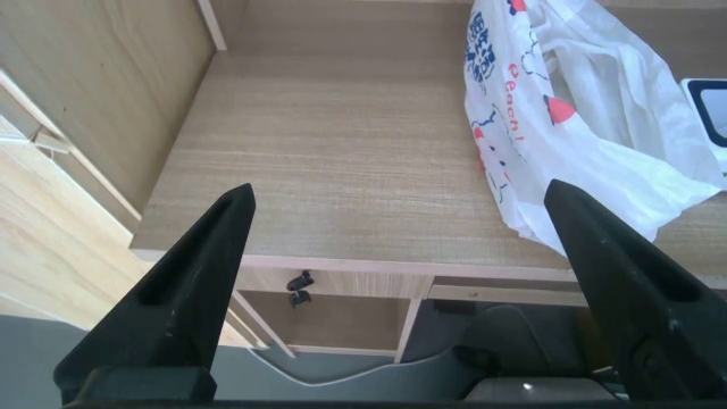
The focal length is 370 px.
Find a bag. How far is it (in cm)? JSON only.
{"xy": [567, 125], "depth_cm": 29.8}
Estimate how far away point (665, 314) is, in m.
0.076
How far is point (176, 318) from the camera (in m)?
0.079
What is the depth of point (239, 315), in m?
0.766
